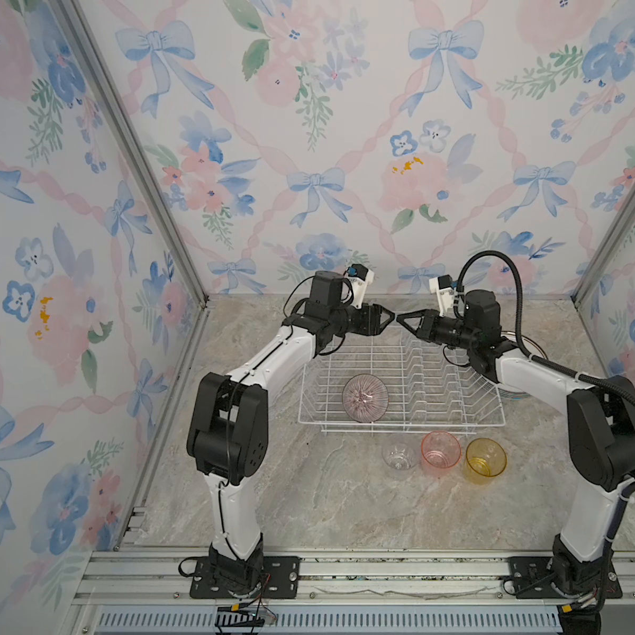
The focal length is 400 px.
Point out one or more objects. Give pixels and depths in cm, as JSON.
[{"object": "pink glass cup", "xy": [440, 454], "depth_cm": 90.6}, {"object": "aluminium base rail", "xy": [339, 593], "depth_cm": 74.2}]
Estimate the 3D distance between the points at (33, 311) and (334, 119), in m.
0.680
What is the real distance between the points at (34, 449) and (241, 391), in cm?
40.7
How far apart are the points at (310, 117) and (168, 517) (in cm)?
90.8
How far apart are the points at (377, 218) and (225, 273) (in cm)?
49.6
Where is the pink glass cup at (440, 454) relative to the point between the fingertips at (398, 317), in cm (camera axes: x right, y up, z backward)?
9.7, -31.3, -1.4
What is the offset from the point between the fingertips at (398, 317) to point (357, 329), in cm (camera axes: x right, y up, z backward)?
-9.0, -2.8, 4.9
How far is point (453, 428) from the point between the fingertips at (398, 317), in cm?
30.5
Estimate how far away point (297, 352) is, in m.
0.637
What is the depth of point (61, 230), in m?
0.692
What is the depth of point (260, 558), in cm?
67.7
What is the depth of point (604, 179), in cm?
96.5
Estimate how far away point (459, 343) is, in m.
0.806
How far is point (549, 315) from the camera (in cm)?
118.4
